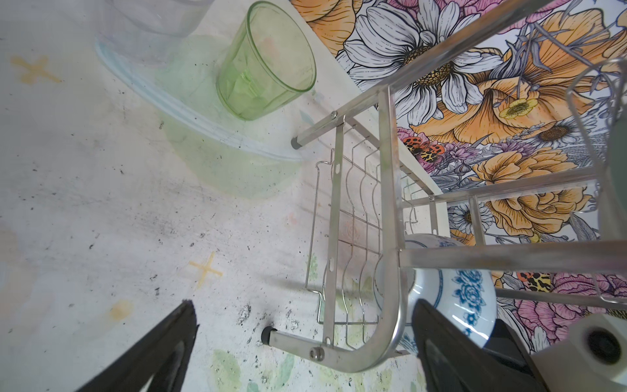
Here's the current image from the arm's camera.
To center the gripper on the green tumbler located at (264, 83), go left or right? Use a full sentence.
Answer:
Relative to the end effector, the green tumbler falls on the left.
The dish rack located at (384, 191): how far in front of the fingers, along the direction the hand points? Use a full sentence.
Answer:
For the fingertips to be even with the dish rack, the arm must advance 3.8 inches.
The dish rack — how much sideways and how much up or down to line up? Use a full sentence.
Answer:
Along its own axes, the gripper should go toward the dish rack by 2.6 inches to the right and 0.3 inches up.
What's the distance from the claw tips to the blue-and-white bowl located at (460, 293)? Use a full sentence.
Answer:
The straight-line distance between the gripper tips and the blue-and-white bowl is 6.3 inches.
How much farther forward along the gripper's axis is the green tumbler than the fingertips? Use a full sentence.
Answer:
The green tumbler lies ahead of the gripper tips, along the gripper axis, by 6.2 inches.
